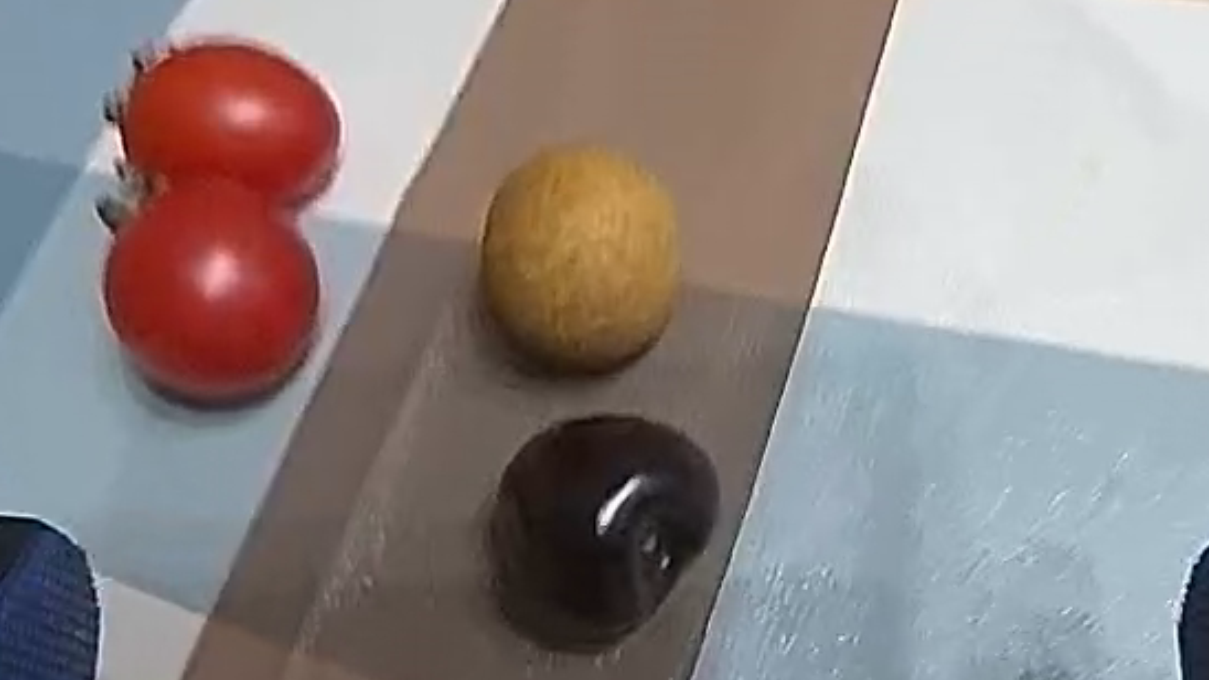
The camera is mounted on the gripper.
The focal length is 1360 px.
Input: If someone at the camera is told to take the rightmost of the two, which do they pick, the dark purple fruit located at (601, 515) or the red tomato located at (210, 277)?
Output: the dark purple fruit
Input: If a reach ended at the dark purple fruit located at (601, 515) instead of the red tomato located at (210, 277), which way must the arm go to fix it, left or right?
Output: left
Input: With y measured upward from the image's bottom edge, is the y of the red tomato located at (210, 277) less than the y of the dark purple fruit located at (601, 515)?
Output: no
